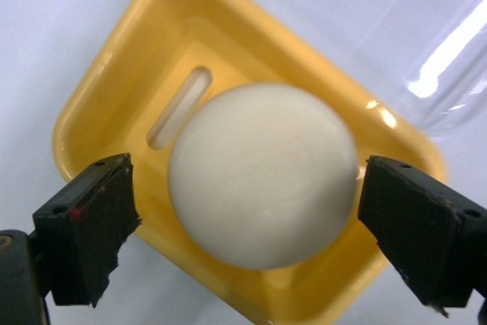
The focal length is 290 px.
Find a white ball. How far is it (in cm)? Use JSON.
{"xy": [263, 175], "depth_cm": 10.3}
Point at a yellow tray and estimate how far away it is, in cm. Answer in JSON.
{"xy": [94, 109], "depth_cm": 12.3}
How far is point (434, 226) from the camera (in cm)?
6.6
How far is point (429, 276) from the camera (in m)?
0.07
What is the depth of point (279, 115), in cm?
10.1
